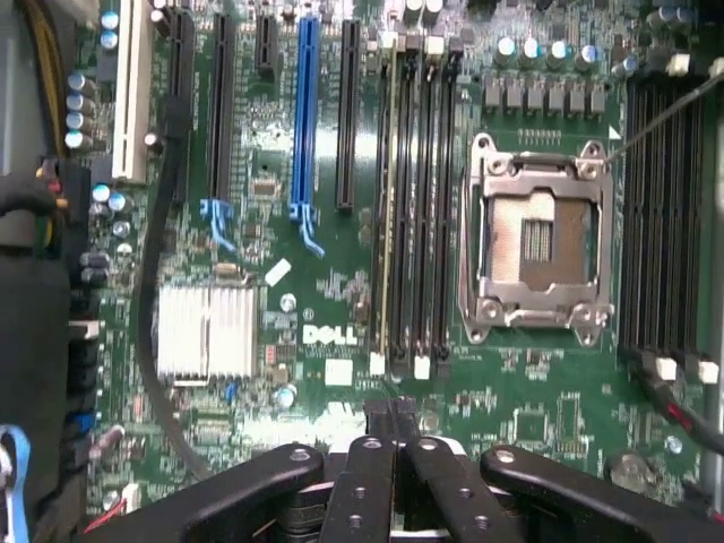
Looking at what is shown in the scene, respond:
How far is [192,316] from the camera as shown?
0.690 ft

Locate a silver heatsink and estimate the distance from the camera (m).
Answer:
[206, 330], 0.211 m

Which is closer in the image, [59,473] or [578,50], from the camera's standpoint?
[59,473]

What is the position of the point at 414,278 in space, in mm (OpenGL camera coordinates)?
(26, -1, -217)

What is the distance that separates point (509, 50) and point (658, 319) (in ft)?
0.498

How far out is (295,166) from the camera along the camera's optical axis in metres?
0.211

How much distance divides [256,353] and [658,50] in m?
0.249

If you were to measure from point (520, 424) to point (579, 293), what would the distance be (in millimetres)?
71

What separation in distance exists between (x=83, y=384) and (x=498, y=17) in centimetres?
27.1

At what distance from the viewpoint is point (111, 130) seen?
0.216 metres

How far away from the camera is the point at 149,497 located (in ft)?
0.711

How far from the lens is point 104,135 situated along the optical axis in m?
0.215

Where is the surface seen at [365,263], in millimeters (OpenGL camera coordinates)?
(3, 7, -219)

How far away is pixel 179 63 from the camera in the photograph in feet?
0.690

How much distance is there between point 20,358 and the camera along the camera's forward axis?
165 millimetres

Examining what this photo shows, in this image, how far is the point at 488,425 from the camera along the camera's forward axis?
8.66 inches

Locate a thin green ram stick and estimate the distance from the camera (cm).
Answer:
[385, 216], 21.7 cm

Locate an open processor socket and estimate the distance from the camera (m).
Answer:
[537,238], 0.219 m

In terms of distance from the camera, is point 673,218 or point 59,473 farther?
point 673,218
